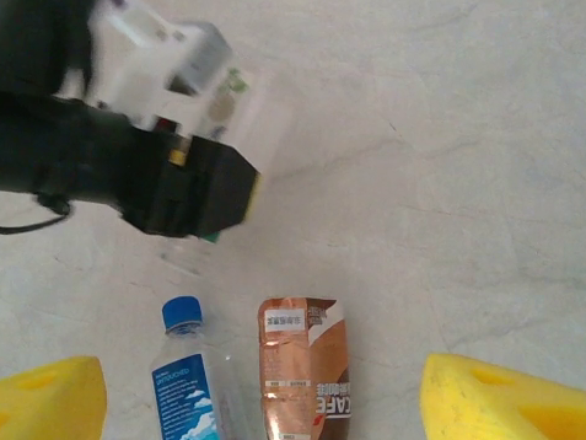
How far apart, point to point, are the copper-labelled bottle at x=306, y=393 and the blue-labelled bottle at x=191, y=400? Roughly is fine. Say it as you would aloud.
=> Eight centimetres
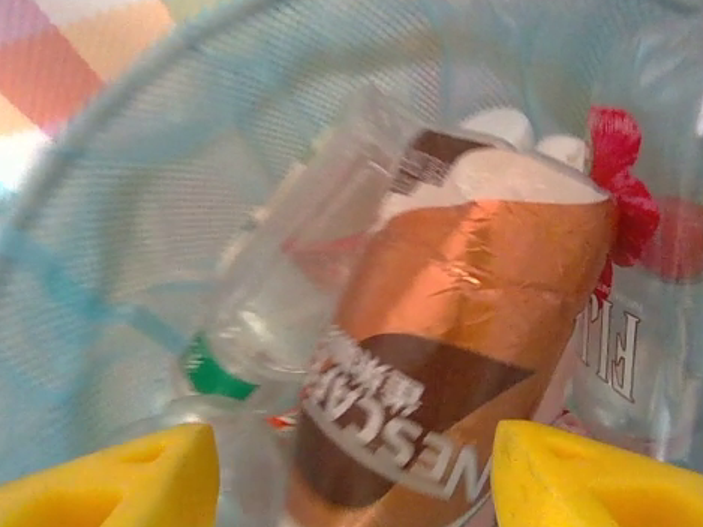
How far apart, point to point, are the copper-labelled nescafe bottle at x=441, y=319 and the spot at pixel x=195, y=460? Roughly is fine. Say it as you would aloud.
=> Six centimetres
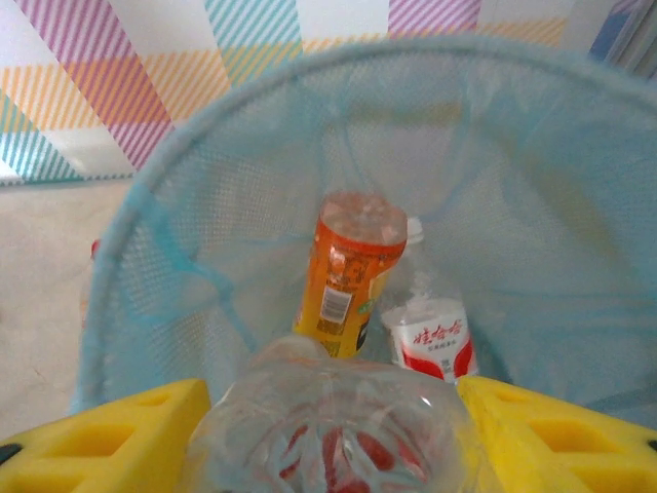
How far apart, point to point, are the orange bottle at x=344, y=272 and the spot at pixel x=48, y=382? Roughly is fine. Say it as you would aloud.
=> Thirty-seven centimetres
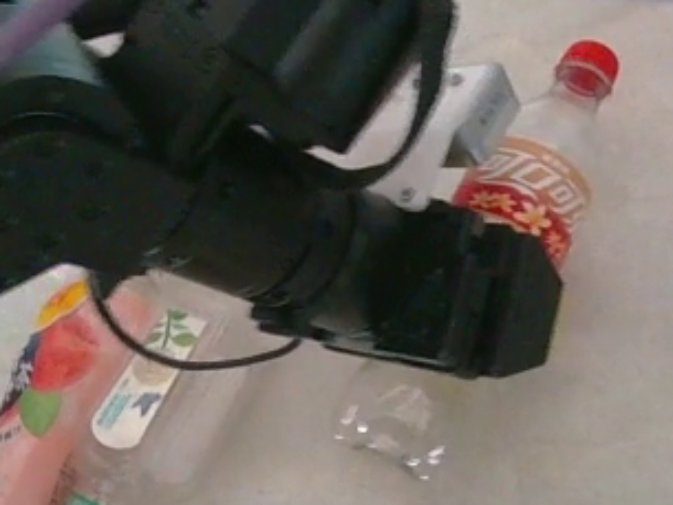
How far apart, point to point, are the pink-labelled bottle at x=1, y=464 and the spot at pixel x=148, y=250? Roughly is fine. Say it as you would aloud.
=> Twenty-four centimetres
